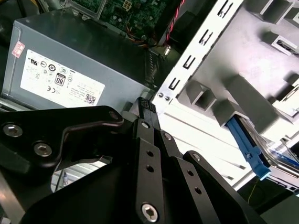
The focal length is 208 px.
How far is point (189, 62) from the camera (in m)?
0.17
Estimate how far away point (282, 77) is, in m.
0.34
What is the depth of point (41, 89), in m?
0.21
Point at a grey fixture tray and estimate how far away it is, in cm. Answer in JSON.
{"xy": [257, 63], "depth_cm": 33.2}
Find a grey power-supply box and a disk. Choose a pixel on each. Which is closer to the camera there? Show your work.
Grey power-supply box: at (69, 73), depth ≈ 19.9 cm
Disk: at (251, 151), depth ≈ 28.2 cm
Depths: 19.9 < 28.2
Closer: grey power-supply box
